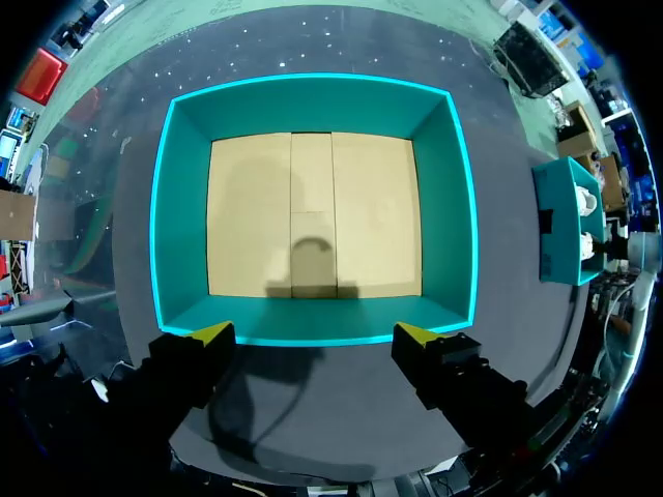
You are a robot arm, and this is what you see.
(1) Which is the closer of the two, the spot at (231,294) or the spot at (176,186)?
1. the spot at (176,186) 2. the spot at (231,294)
Solution: 1.
(2) Give me the range from the camera to the spot at (377,348).
1. 54.4 centimetres 2. 34.4 centimetres
Solution: 2.
(3) the depth at the spot at (473,262)?
1. 37.2 centimetres 2. 11.4 centimetres 3. 20.6 centimetres
Solution: 3.
(4) Estimate the real-world distance between the spot at (473,262) and the spot at (231,294).
1. 10.4 centimetres 2. 34.9 centimetres 3. 19.1 centimetres 4. 5.7 centimetres
Solution: 2.
